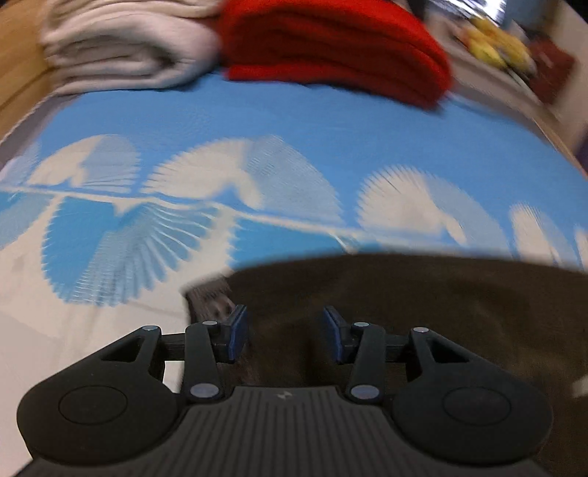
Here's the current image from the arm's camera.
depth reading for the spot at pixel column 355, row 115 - 51.6 cm.
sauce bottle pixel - No sauce bottle visible.
